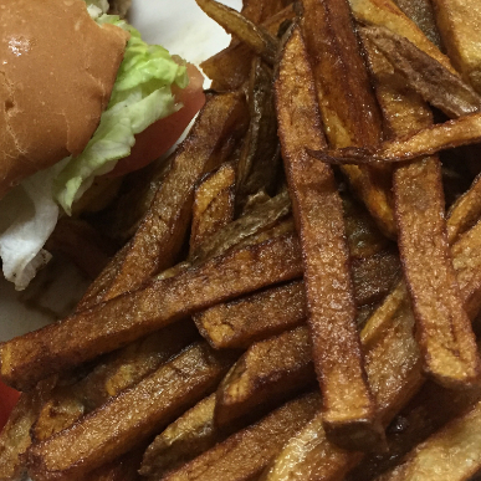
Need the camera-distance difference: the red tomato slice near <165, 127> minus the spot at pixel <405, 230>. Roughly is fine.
6 cm

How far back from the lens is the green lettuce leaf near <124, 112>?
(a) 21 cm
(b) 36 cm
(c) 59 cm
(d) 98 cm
a

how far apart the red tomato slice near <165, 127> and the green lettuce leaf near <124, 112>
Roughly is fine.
2 cm

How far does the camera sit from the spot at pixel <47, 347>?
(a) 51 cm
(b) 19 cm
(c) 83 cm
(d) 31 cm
b

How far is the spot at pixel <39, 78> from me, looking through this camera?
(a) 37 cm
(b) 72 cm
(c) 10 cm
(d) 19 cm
d

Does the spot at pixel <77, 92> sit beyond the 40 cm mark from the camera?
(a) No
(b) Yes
a

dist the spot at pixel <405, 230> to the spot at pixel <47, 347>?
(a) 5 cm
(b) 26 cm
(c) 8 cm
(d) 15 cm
c

